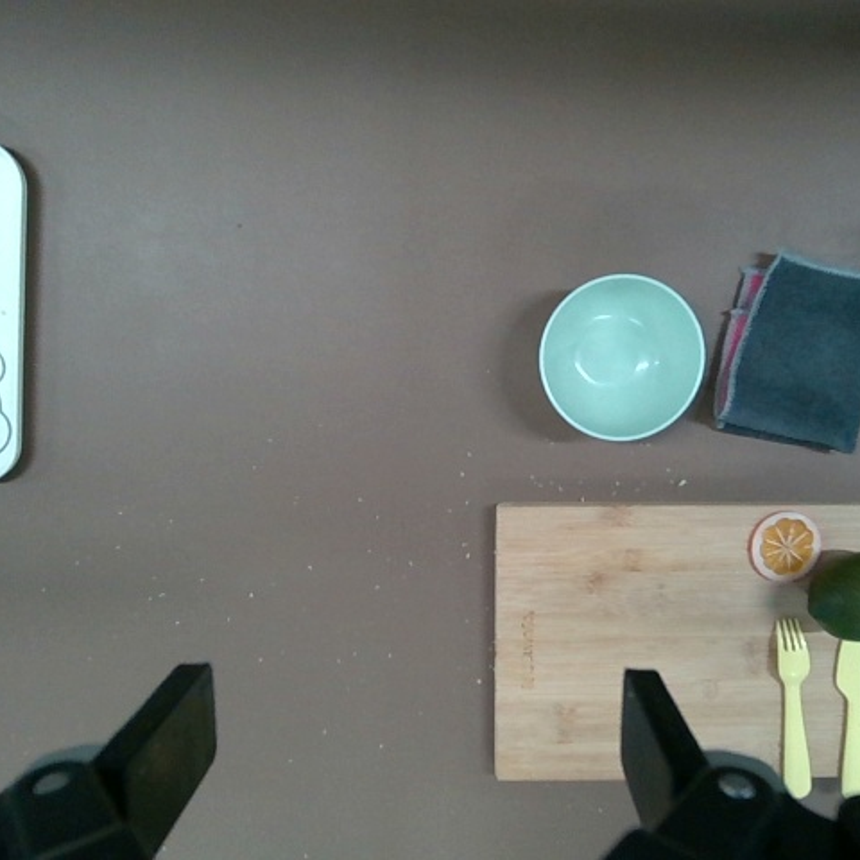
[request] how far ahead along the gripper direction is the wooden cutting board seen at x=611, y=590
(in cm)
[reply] 38.5 centimeters
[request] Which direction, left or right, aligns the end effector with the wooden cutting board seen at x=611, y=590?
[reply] Right
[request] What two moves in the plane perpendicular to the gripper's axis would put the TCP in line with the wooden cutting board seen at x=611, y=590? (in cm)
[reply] 12.9 centimeters to the right; 11.3 centimeters down
